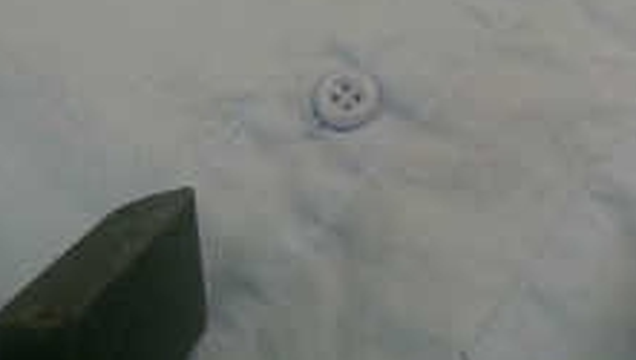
**Question:** distance from camera to the chest pocket at (623, 295)? I need it in cm. Roughly is fine. Format: JSON
**Answer:** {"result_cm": 10}

**Question:** what depth is point (482, 292) at
I need it in cm. Roughly is fine. Format: JSON
**Answer:** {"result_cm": 10}

**Question:** Which is further off, point (553, 194) or point (358, 113)? Format: JSON
**Answer:** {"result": "point (358, 113)"}

**Question:** What's the range from the camera to the button at (346, 99)? I need it in cm. Roughly is fine. Format: JSON
**Answer:** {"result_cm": 14}

**Question:** Point (525, 326) is how far from the camera? I need it in cm. Roughly is fine. Format: JSON
**Answer:** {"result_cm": 10}

**Question:** How far is point (292, 21) from me, looking through this camera? I need it in cm. Roughly is fine. Format: JSON
**Answer:** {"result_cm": 16}

